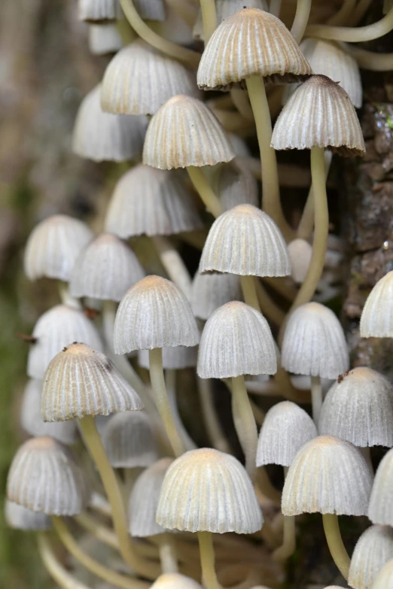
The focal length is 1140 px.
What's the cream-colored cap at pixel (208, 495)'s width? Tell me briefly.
1.1 cm
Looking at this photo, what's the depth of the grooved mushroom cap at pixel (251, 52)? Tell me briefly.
12.4 cm.
